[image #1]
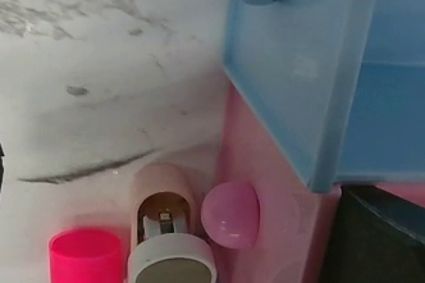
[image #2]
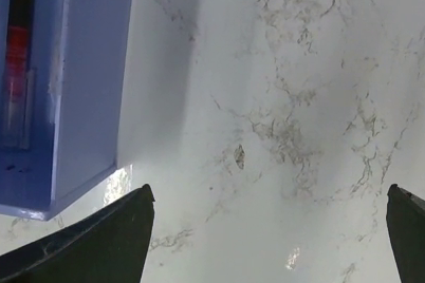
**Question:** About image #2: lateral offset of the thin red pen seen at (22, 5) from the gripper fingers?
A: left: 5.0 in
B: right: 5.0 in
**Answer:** A

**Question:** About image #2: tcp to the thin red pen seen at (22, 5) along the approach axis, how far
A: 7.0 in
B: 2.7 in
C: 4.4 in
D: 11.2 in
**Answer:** C

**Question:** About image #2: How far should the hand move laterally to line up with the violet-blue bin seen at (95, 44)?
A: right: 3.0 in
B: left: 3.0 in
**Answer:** B

